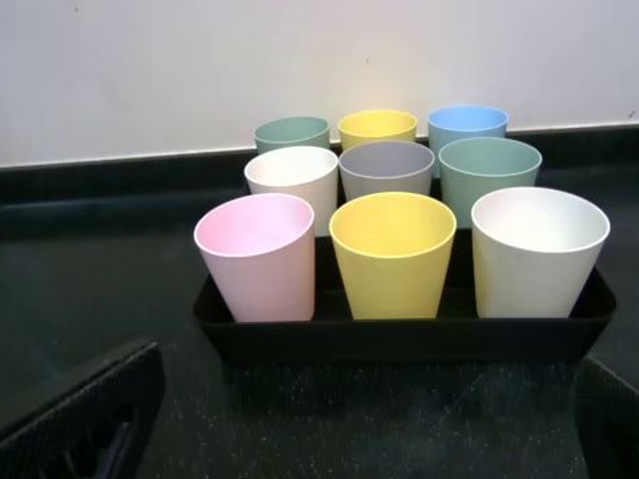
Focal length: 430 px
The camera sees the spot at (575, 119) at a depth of 498 millimetres.
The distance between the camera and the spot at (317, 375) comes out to 284 millimetres.
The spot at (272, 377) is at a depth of 288 millimetres.
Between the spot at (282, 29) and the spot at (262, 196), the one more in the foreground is the spot at (262, 196).
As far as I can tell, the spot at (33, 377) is 316 millimetres from the camera.
